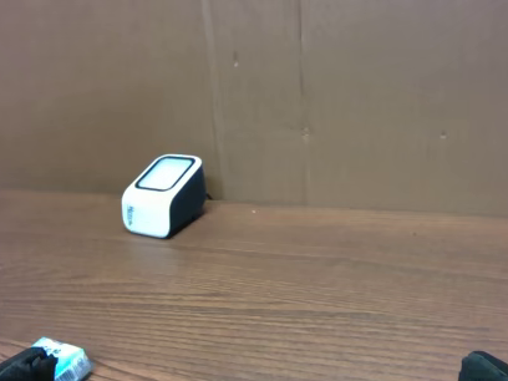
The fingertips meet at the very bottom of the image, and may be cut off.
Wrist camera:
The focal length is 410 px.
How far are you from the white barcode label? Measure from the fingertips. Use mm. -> ~295 millimeters
